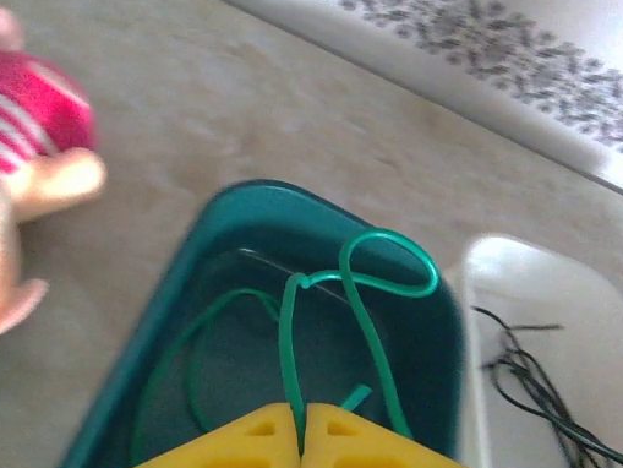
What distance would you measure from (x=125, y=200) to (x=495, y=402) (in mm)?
287

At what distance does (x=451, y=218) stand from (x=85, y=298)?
0.30 metres

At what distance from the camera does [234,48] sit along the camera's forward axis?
41.4cm

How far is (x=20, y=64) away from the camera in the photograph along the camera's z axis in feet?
0.76

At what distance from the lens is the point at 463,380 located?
0.26 meters

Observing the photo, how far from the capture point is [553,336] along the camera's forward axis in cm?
38.6

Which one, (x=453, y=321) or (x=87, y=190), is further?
(x=453, y=321)

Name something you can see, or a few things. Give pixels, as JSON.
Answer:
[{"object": "teal bin", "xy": [159, 349]}, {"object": "green cable", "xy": [384, 265]}]

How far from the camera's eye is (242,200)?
10.42 inches

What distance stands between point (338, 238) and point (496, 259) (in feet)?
0.43

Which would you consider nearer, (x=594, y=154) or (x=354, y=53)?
(x=354, y=53)

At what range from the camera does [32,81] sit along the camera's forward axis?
0.751ft

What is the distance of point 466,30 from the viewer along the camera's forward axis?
462mm

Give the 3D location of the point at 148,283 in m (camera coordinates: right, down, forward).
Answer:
(-0.095, 0.029, 0.276)

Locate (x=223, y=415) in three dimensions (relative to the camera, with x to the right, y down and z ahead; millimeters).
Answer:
(-48, 98, 254)

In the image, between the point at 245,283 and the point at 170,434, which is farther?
the point at 245,283

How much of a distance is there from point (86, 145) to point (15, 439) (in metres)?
0.15

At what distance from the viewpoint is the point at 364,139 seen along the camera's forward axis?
428 mm
